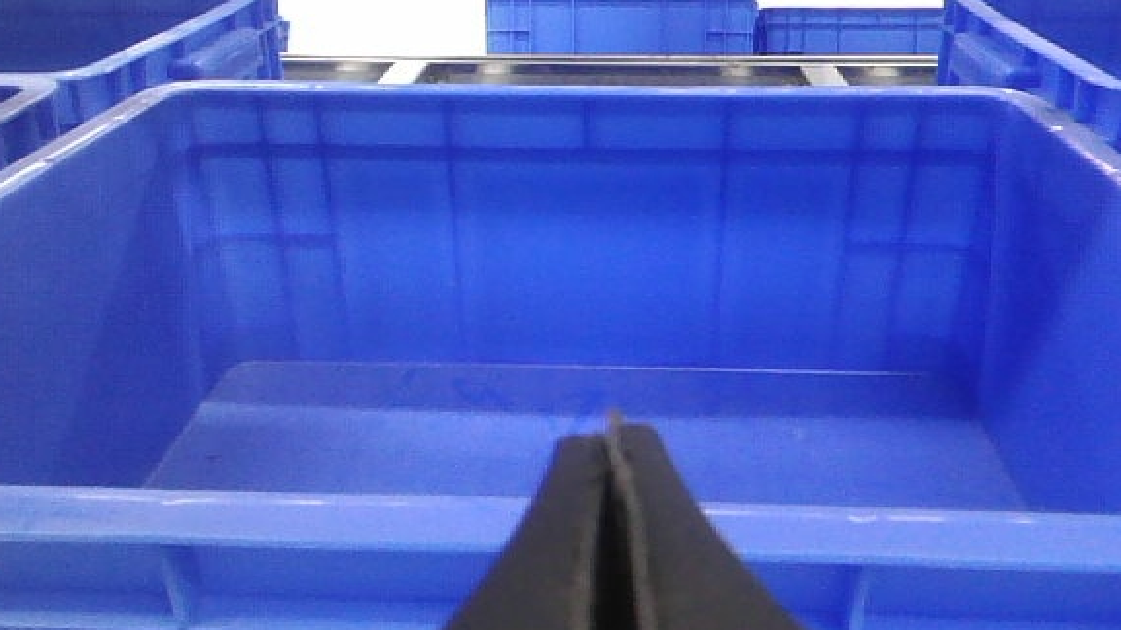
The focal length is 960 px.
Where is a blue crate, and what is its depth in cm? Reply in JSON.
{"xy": [538, 14], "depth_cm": 151.3}
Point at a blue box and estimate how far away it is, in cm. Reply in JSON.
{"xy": [220, 30], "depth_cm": 66.4}
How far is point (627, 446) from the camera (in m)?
0.11
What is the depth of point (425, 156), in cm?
48.6
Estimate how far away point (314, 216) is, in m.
0.50
